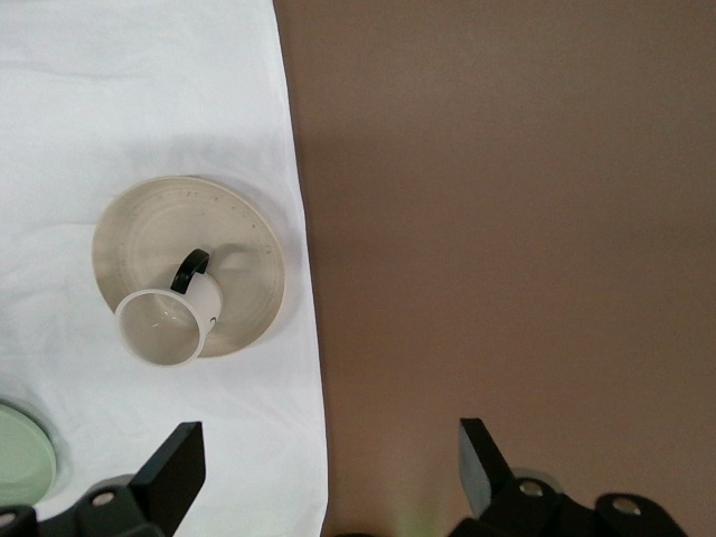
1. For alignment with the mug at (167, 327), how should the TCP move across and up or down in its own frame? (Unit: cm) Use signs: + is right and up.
(-23.0, -5.6)
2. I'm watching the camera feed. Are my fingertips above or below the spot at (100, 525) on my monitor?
above
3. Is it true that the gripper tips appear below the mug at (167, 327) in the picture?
yes
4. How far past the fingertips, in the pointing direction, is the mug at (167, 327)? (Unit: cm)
37.9
